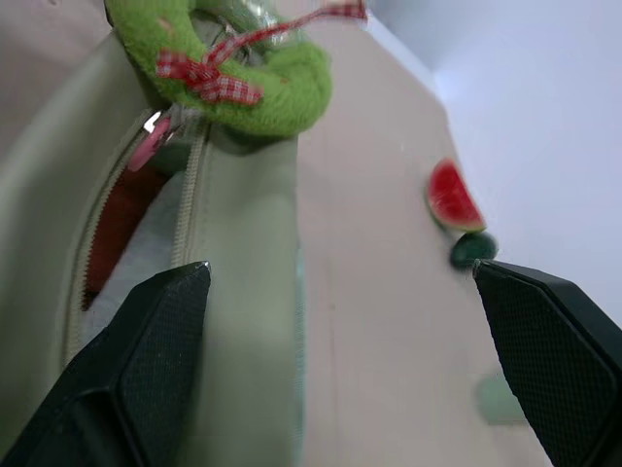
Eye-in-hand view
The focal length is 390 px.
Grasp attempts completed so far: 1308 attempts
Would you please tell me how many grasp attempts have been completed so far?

So far, 1308 grasp attempts have been completed.

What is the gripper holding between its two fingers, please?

Nothing

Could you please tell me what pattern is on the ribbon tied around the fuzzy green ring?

Red and white checks

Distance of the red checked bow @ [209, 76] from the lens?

11.2 cm.

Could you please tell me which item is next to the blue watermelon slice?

The watermelon slice is actually red rather than blue, and a dark green object is next to it.

